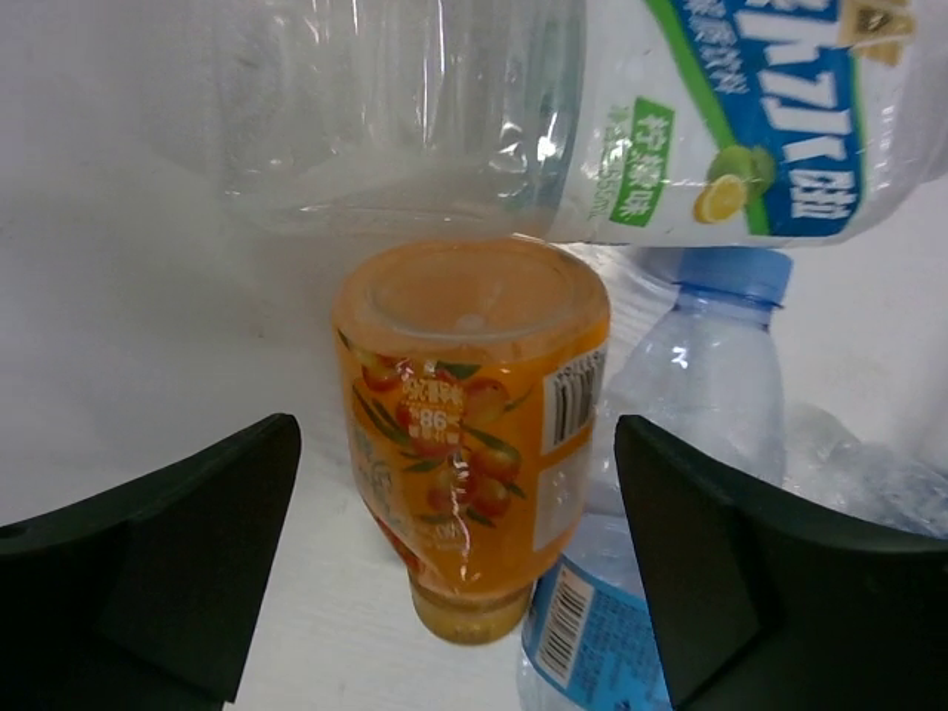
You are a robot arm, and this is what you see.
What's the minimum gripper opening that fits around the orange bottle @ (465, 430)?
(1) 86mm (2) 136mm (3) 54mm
3
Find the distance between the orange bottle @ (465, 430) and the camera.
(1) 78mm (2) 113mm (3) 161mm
2
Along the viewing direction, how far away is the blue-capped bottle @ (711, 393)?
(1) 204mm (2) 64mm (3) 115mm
1
